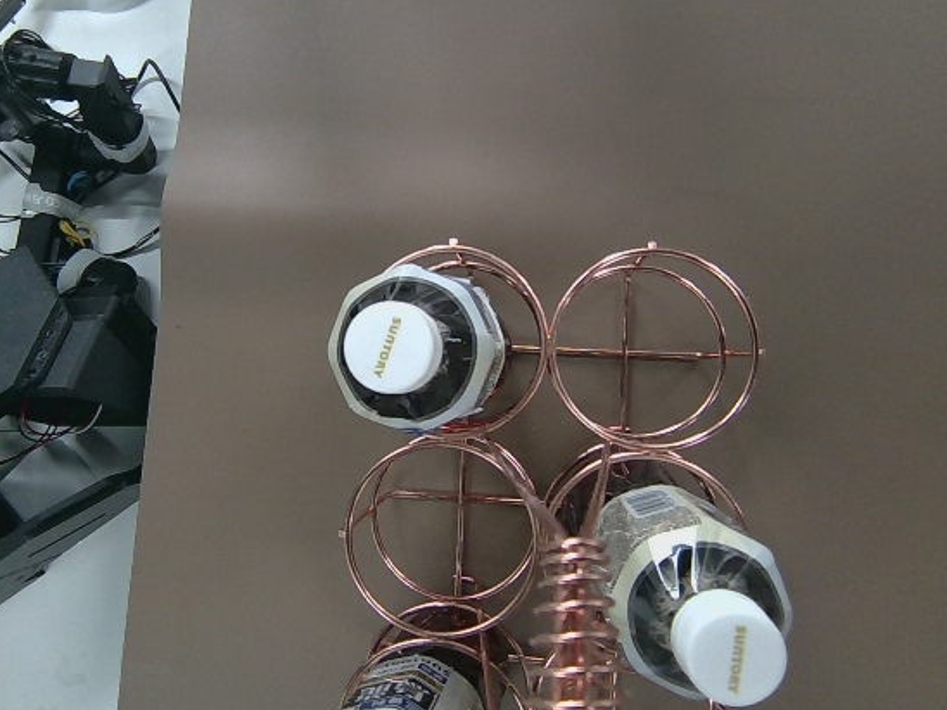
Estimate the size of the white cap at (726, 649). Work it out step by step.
Actual size ≈ 2.9 cm
Edge pixels: (690, 680), (767, 616)
Size in pixels = √((767 − 690)² + (680 − 616)²) = 100 px
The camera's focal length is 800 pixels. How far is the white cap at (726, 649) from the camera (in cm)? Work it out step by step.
Depth = focal length × actual size ÷ size in pixels = 800 × 2.9 ÷ 100 = 23.2 cm
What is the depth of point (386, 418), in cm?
29.0
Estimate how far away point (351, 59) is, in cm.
48.8
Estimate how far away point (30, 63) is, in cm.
50.6
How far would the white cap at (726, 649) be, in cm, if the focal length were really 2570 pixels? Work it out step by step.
Depth = focal length × actual size ÷ size in pixels = 2570 × 2.9 ÷ 100 = 74.5 cm
